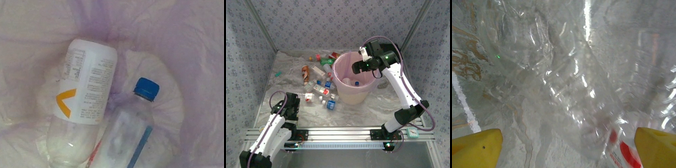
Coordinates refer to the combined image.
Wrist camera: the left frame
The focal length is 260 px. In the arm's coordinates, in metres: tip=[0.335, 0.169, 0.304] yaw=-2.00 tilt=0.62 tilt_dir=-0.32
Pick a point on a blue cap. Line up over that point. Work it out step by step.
Blue cap: pixel (147, 89)
Where the gripper would land: (133, 124)
Error right in the picture ≈ 0.020 m
Error up in the picture ≈ 0.045 m
Picture right, in the arm's axes = (cos(yaw), sin(yaw)) = (cos(-2.00), sin(-2.00)) = (-0.416, -0.909)
Picture up, in the arm's axes = (-sin(yaw), cos(yaw)) = (0.909, -0.416)
Move = error right * picture right + error up * picture up = 0.020 * (-0.416, -0.909) + 0.045 * (0.909, -0.416) = (0.033, -0.037) m
Goal = tip + move = (0.335, 0.169) + (0.033, -0.037) = (0.368, 0.132) m
Distance to move = sqrt(0.033^2 + (-0.037)^2) = 0.050 m
Already lined up (within 0.02 m)? 0.050 >= 0.02, so no
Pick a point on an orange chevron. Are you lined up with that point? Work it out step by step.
Orange chevron: pixel (63, 100)
Where the gripper would land: (133, 124)
Error right in the picture ≈ -0.085 m
Error up in the picture ≈ 0.032 m
Picture right, in the arm's axes = (cos(yaw), sin(yaw)) = (cos(-2.00), sin(-2.00)) = (-0.416, -0.909)
Picture up, in the arm's axes = (-sin(yaw), cos(yaw)) = (0.909, -0.416)
Move = error right * picture right + error up * picture up = -0.085 * (-0.416, -0.909) + 0.032 * (0.909, -0.416) = (0.064, 0.064) m
Goal = tip + move = (0.335, 0.169) + (0.064, 0.064) = (0.399, 0.233) m
Distance to move = sqrt(0.064^2 + 0.064^2) = 0.091 m
Lined up (within 0.02 m)? 0.091 >= 0.02, so no
